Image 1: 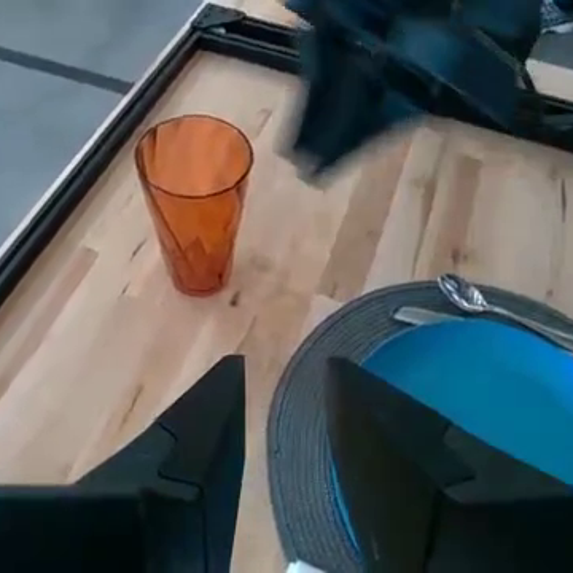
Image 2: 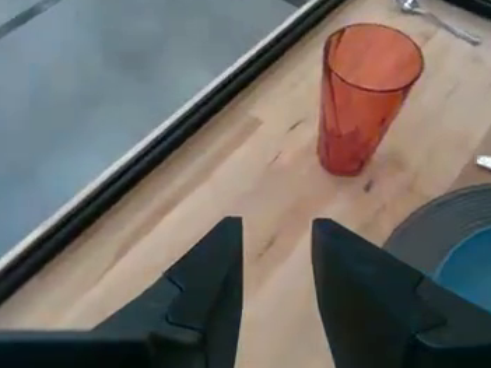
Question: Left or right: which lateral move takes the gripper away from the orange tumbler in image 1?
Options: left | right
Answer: right

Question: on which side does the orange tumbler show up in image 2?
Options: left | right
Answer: right

